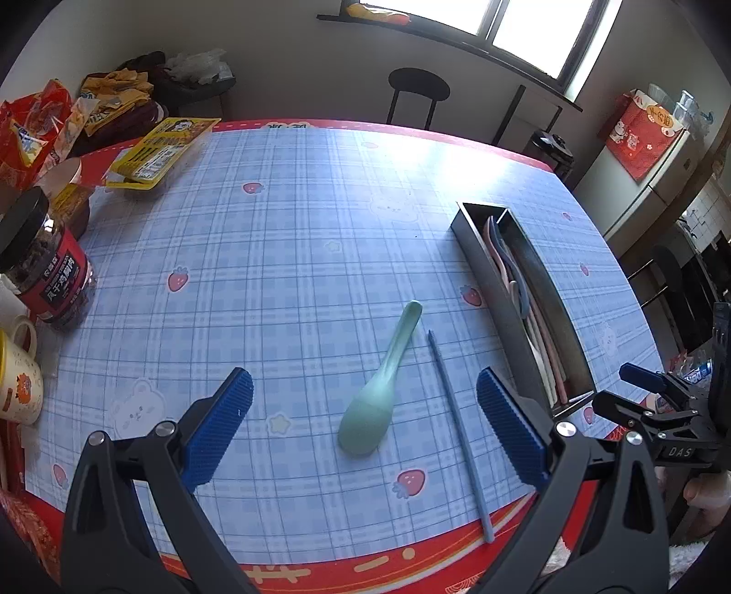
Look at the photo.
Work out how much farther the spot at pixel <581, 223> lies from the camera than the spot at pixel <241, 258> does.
22.1 centimeters
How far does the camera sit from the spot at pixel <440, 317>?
28.4 centimeters
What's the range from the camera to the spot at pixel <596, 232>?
49.8 centimeters
